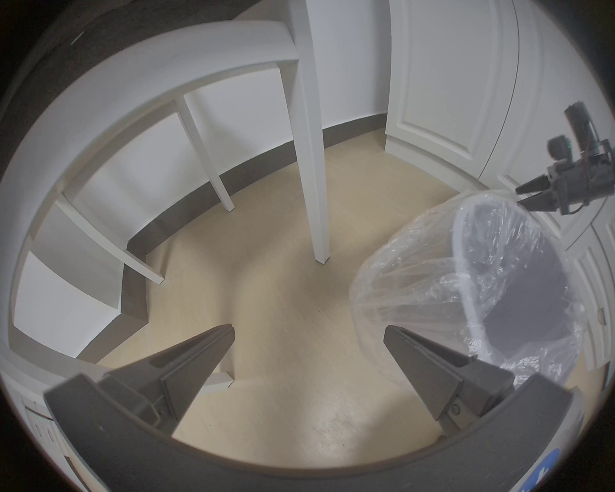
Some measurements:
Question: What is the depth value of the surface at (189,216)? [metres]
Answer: Roughly 0.521 m.

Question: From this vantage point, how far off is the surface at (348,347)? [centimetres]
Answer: It's 27.3 cm away.

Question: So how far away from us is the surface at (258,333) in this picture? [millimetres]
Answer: 307 mm from the camera.

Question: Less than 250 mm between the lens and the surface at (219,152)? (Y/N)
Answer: N

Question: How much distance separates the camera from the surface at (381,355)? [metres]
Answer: Looks like 0.251 m.

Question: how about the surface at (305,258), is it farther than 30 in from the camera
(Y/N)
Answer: N

